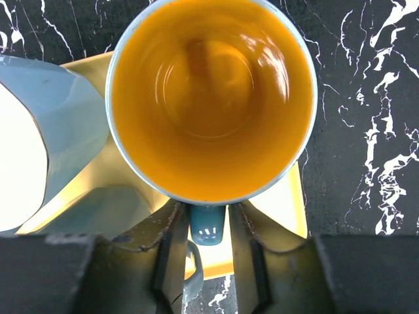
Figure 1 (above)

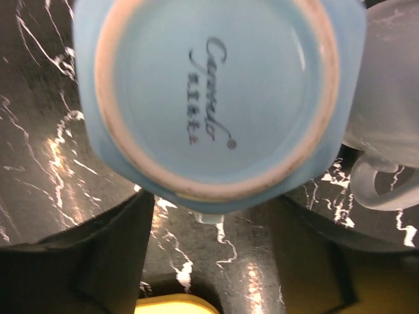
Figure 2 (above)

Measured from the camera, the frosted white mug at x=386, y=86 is ten centimetres away.
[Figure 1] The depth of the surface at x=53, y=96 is twelve centimetres.
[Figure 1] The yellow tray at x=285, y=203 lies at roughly twenty-four centimetres from the camera.
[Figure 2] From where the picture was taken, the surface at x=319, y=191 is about eighteen centimetres away.
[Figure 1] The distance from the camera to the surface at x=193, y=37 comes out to thirteen centimetres.
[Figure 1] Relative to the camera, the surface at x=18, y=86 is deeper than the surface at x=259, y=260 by four centimetres.
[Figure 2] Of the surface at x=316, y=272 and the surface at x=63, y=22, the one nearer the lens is the surface at x=316, y=272.
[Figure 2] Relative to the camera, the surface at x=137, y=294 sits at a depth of twelve centimetres.
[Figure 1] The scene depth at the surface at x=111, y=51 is nineteen centimetres.
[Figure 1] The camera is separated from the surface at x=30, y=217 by twelve centimetres.
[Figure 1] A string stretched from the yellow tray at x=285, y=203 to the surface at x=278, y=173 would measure fifteen centimetres.
